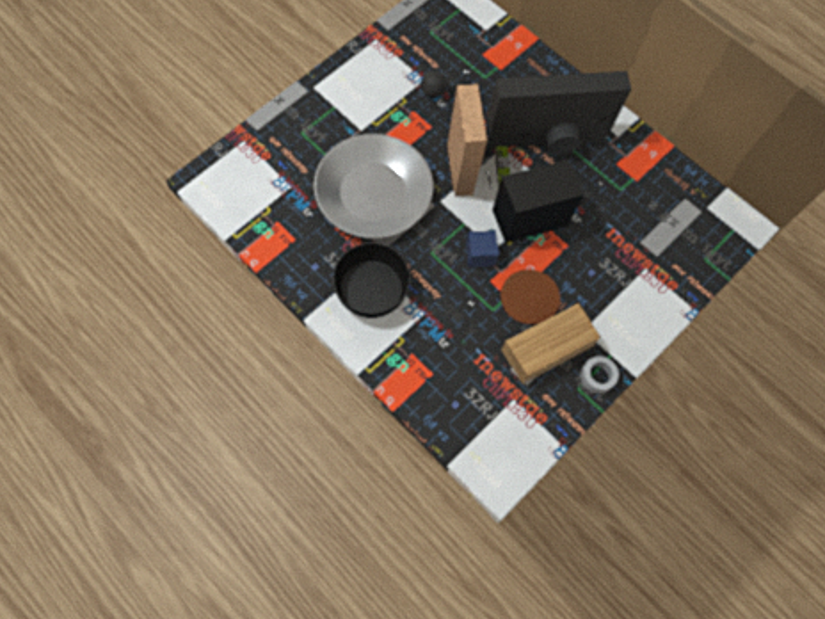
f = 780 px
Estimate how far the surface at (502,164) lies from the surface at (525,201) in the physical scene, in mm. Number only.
139
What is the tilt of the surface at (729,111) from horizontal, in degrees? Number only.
90
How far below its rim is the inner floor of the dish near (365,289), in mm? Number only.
42
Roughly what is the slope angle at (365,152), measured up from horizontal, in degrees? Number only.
29
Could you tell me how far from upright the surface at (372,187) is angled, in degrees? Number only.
90
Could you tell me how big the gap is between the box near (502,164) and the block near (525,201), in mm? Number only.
22
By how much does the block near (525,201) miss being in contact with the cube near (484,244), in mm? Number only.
19
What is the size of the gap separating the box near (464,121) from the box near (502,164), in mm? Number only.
40
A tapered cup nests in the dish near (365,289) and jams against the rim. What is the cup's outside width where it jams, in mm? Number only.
108
